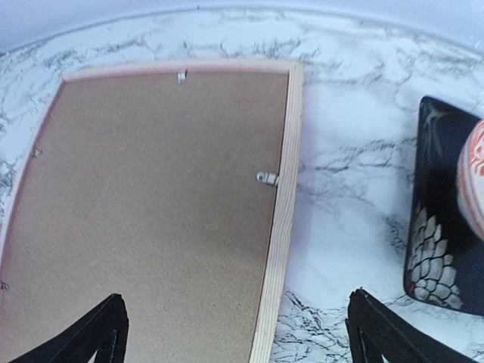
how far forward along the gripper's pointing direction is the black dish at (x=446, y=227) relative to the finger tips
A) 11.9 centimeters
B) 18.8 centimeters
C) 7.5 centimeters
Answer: C) 7.5 centimeters
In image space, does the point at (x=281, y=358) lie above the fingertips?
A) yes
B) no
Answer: B) no
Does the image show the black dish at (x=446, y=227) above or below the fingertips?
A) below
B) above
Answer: B) above
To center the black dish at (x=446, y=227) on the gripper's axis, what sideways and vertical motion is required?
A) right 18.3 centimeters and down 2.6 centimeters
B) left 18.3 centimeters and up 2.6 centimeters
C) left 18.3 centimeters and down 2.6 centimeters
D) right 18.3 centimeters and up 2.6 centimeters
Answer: A) right 18.3 centimeters and down 2.6 centimeters
